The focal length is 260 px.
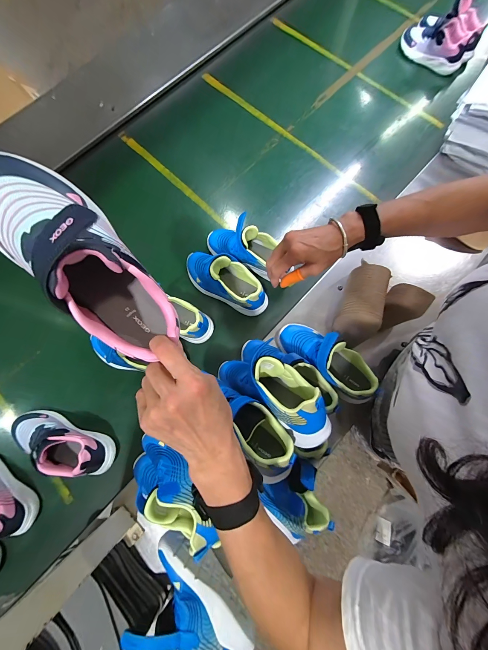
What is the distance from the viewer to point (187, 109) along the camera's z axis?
0.802 meters

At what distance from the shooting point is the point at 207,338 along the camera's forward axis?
0.616m

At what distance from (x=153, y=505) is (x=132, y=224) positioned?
0.764 metres

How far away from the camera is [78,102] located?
79.0 centimetres

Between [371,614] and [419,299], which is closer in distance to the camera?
[371,614]

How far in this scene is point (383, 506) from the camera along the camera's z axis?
109.0cm

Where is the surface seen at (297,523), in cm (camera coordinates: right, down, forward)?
(8.6, 32.0, 41.8)

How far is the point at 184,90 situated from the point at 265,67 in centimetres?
29.3

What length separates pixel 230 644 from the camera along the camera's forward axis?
40.9 cm

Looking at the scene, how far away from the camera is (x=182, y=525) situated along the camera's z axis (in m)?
0.403

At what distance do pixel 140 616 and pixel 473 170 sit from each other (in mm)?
1249

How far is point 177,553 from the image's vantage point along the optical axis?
42.4 cm

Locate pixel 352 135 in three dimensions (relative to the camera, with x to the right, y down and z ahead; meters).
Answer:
(0.337, -0.588, 0.805)

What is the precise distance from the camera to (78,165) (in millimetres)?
762

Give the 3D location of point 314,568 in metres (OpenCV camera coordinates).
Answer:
(0.279, 0.965, 1.025)

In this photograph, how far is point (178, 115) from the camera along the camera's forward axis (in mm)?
798

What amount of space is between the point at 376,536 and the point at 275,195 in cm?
133.2

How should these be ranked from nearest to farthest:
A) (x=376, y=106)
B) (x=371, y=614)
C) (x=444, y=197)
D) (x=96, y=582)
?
(x=371, y=614) → (x=444, y=197) → (x=96, y=582) → (x=376, y=106)

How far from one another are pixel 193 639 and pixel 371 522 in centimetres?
97.6

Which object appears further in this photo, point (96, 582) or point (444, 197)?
point (96, 582)

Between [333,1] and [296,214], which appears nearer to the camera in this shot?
[296,214]

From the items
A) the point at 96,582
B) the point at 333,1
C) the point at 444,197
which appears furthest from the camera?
the point at 333,1

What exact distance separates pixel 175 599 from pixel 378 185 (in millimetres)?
1031
